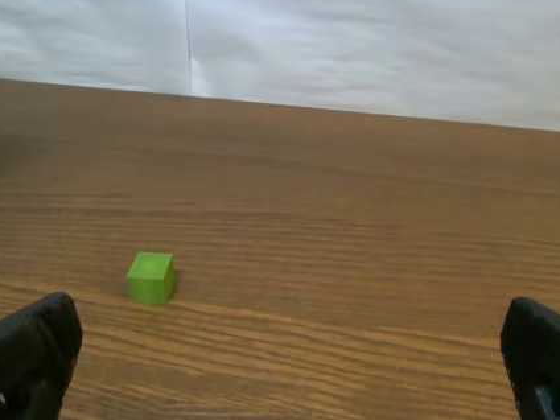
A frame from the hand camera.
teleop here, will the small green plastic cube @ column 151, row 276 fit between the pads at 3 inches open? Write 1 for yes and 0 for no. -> 1
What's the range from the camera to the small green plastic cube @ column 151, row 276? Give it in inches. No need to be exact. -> 12 inches
